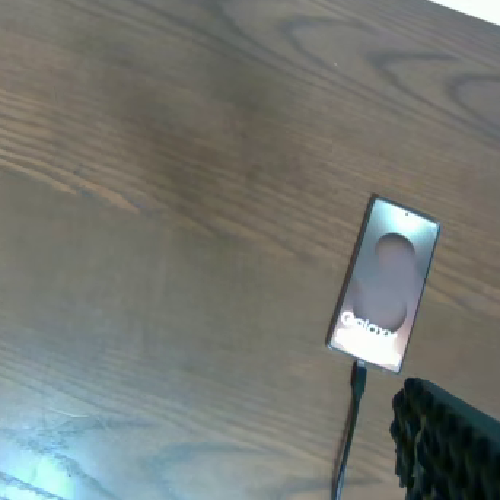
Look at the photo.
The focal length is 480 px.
Horizontal alignment with the phone requires moving which way, left or right?
Answer: Right
Along the approach axis only, how far from the fingertips to the phone?
Answer: 35.3 cm
